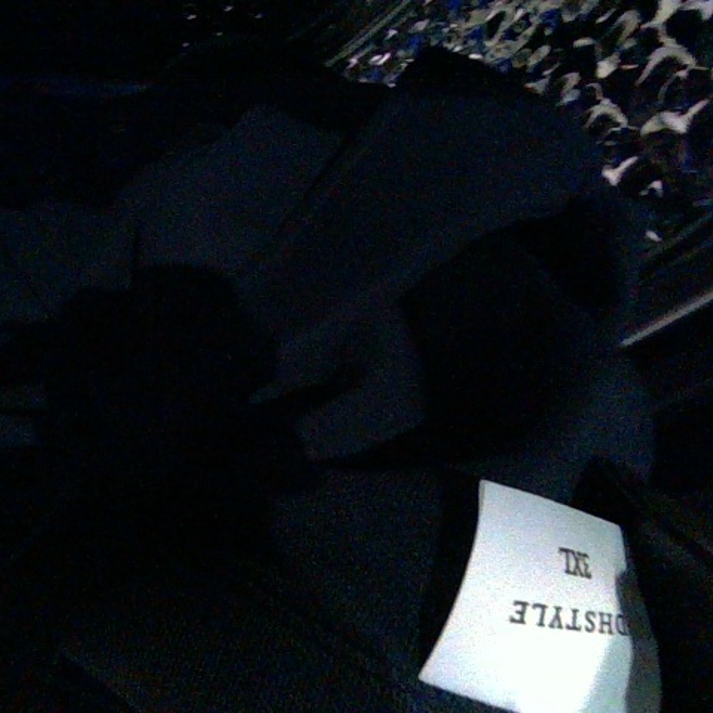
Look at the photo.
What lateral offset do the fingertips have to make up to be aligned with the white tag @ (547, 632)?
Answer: 2.5 cm right
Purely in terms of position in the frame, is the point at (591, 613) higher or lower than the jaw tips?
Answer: lower
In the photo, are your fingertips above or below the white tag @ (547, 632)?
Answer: above
